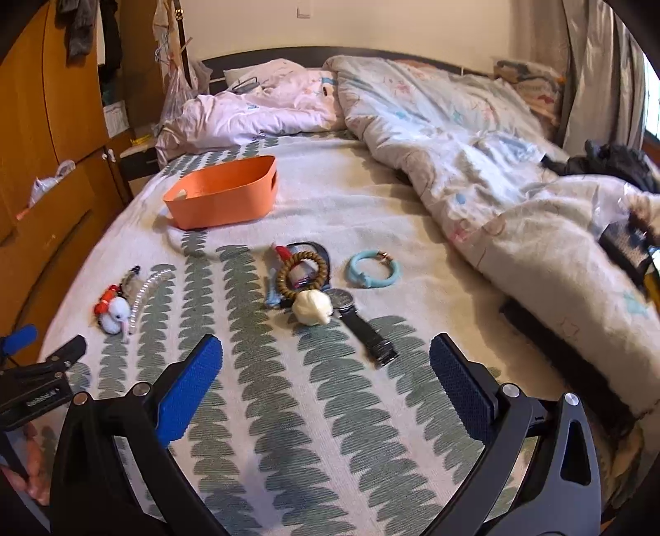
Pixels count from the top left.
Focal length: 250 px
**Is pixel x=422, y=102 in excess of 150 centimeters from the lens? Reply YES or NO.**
NO

